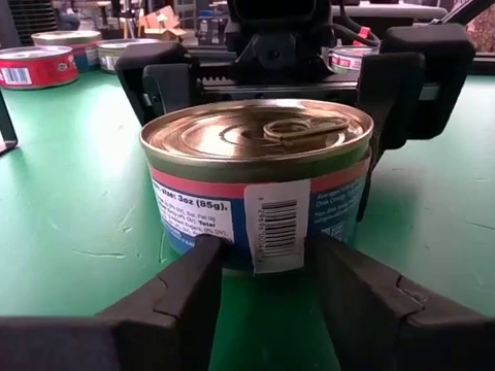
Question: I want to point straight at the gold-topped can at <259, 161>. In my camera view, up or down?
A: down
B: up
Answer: B

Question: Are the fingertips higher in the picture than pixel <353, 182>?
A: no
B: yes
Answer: A

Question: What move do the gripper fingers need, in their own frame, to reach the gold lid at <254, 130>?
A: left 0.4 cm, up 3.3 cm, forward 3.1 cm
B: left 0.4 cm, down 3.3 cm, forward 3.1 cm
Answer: A

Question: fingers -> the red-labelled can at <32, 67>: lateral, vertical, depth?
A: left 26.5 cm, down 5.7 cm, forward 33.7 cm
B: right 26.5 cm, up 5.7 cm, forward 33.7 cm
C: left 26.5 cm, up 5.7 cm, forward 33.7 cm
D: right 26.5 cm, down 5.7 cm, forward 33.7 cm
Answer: C

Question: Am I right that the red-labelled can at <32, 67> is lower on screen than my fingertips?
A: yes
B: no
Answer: B

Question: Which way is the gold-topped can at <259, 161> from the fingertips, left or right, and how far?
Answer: left 0.4 cm

